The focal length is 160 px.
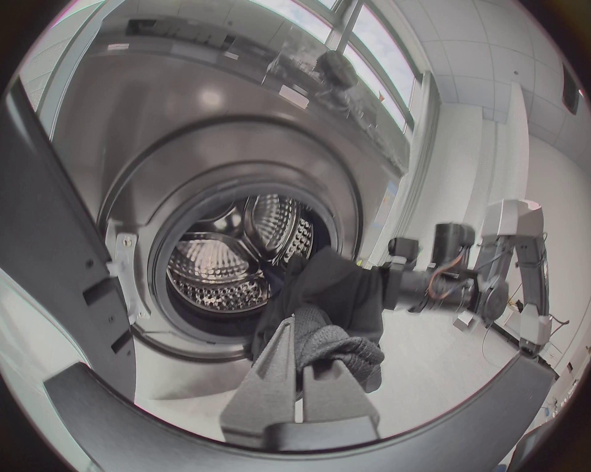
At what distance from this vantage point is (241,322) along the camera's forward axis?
328 millimetres

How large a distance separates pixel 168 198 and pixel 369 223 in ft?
1.20

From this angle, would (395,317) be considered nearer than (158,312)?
No

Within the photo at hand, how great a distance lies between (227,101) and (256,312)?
15.89 inches

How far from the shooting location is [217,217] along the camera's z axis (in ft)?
1.45

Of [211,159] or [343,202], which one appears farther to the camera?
[343,202]

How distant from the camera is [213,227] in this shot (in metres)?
0.45

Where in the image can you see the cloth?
(335,351)

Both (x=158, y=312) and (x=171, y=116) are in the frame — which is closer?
(x=171, y=116)

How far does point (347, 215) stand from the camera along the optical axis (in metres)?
0.30

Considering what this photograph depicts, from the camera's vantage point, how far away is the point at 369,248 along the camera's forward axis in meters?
0.40

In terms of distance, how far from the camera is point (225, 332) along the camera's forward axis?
10.98 inches

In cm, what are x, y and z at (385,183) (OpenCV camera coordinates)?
(19.8, -11.5, 31.9)

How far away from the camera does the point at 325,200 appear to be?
0.25m

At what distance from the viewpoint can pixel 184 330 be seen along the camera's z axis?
208 millimetres

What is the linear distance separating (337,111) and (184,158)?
19.9 cm

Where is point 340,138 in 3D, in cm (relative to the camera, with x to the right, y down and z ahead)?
(6.4, -14.4, 20.9)

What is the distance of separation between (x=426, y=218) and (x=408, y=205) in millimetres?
444
